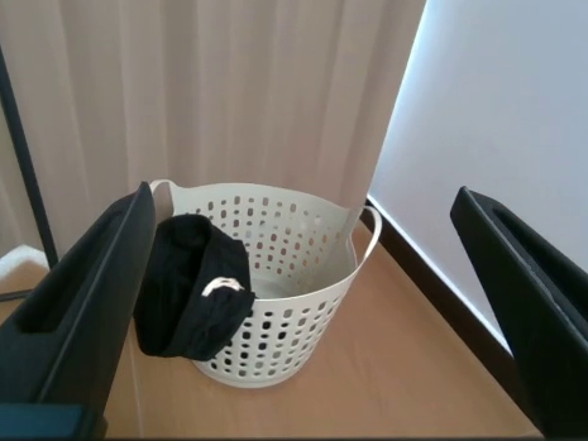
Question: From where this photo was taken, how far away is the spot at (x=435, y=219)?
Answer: About 1.157 m

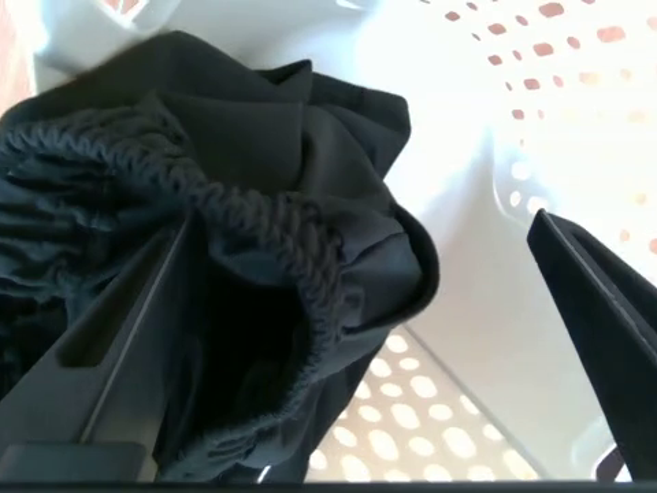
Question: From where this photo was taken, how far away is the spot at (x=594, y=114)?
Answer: About 0.374 m

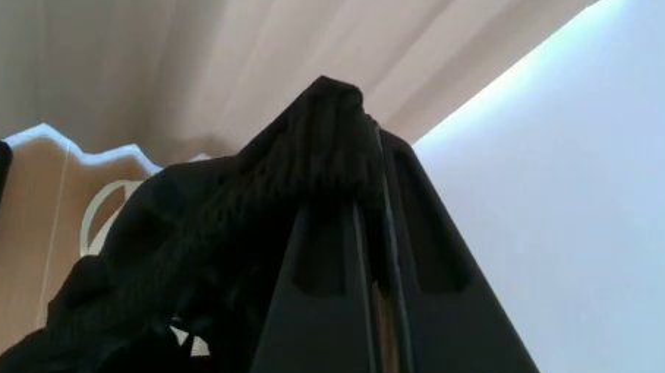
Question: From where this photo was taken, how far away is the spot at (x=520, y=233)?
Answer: About 0.943 m

